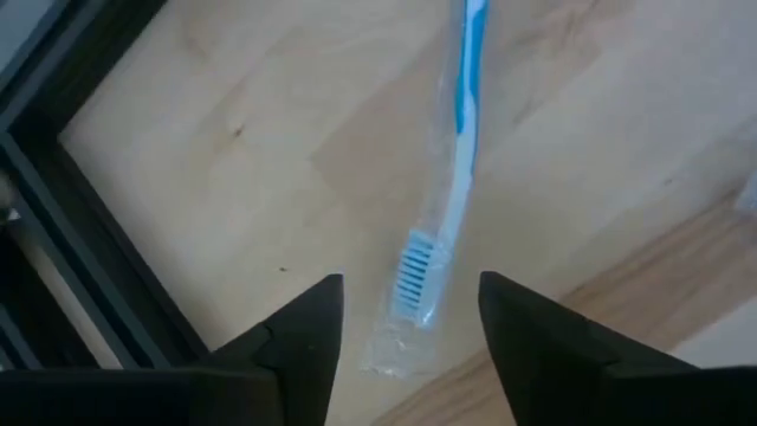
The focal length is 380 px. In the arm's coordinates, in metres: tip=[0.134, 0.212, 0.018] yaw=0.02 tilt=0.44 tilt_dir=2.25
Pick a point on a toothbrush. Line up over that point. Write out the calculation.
Toothbrush: at (429, 249)
Spot straight below the gripper: (433, 268)
Error right in the picture ~ -0.001 m
Error up in the picture ~ 0.007 m
Picture right, in the arm's axes = (cos(yaw), sin(yaw)) = (cos(0.02), sin(0.02)) = (1.000, 0.020)
Picture up, in the arm's axes = (-sin(yaw), cos(yaw)) = (-0.020, 1.000)
Move = error right * picture right + error up * picture up = -0.001 * (1.000, 0.020) + 0.007 * (-0.020, 1.000) = (-0.001, 0.007) m
Target = tip + move = (0.134, 0.212) + (-0.001, 0.007) = (0.133, 0.219) m
Distance to move = sqrt((-0.001)**2 + 0.007**2) = 0.007 m
Lined up before moving (within 0.02 m)? 0.007 < 0.02, so yes
